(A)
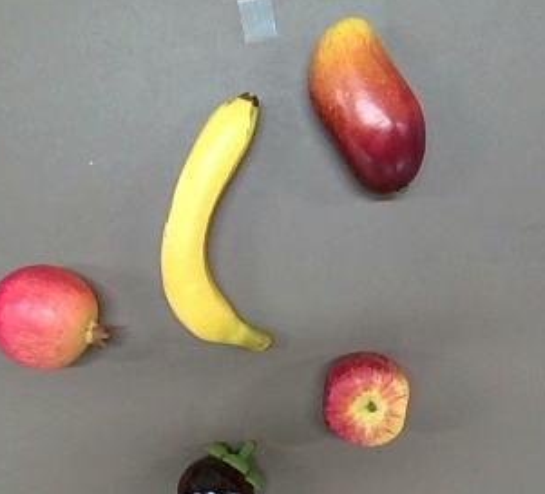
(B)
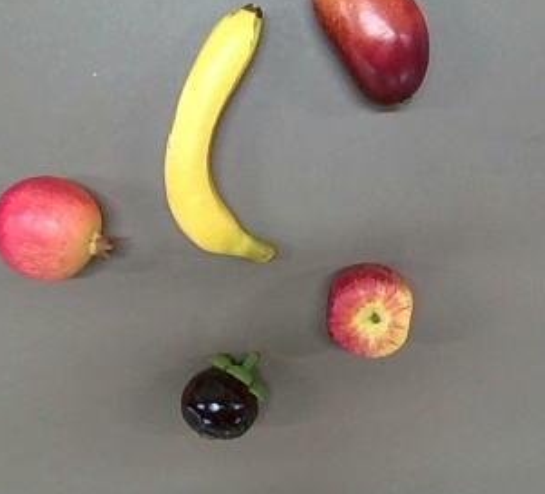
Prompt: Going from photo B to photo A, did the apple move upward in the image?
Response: no

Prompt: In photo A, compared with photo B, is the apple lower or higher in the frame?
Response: lower

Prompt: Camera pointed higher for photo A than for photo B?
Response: yes

